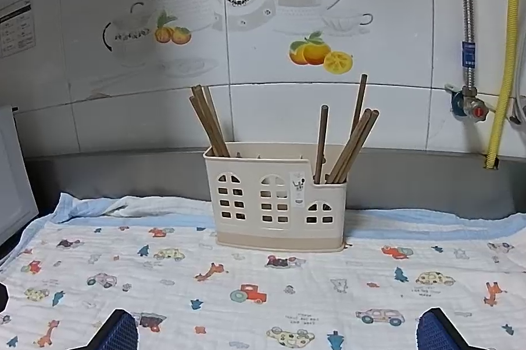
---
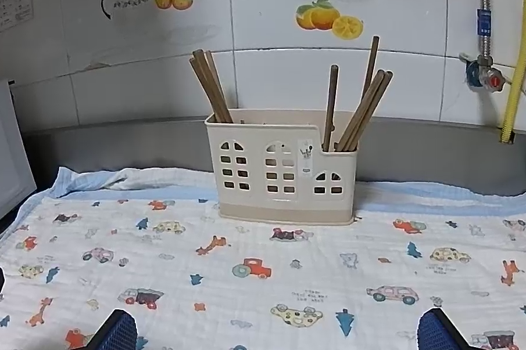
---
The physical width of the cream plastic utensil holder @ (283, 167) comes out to 19 cm.
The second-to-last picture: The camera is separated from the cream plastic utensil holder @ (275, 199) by 48 cm.
